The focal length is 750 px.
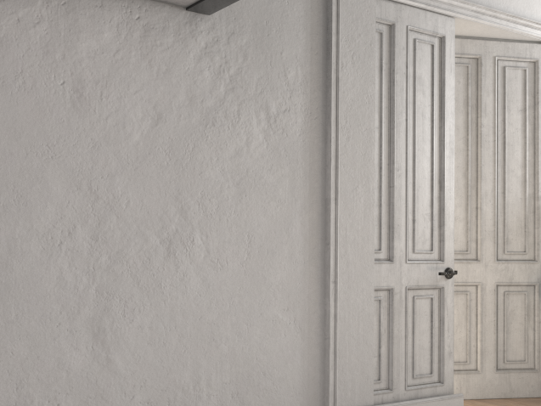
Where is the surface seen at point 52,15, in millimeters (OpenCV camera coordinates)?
(-1079, -924, 3752)

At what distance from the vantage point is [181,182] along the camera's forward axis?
411 cm

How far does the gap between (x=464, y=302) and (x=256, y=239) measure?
7.29 feet

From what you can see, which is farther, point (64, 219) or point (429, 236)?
point (429, 236)

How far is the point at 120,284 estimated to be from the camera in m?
3.88

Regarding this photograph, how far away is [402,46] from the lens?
5.15 meters

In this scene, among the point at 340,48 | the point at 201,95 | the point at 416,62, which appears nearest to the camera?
the point at 201,95

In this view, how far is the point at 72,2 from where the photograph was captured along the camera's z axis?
382cm

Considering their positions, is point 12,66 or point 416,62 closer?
point 12,66

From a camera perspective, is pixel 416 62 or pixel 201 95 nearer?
pixel 201 95

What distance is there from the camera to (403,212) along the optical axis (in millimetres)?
5093

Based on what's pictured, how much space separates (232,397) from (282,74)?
1916 millimetres

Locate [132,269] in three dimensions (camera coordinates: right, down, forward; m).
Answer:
(-0.72, 0.35, 3.93)

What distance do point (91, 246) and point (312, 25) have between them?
1964 millimetres

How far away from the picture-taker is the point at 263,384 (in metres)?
4.36

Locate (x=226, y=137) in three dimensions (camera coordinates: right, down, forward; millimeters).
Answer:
(-251, -373, 4293)

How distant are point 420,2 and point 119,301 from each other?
294 centimetres

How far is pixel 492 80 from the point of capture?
5955 millimetres

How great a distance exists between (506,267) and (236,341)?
2621mm

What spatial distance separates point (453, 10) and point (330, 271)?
2.17 metres

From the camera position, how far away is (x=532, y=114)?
6.03m

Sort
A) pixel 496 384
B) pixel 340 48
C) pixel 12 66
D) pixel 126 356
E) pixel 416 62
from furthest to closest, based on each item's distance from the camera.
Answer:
pixel 496 384
pixel 416 62
pixel 340 48
pixel 126 356
pixel 12 66

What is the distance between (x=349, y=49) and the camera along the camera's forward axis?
4854mm
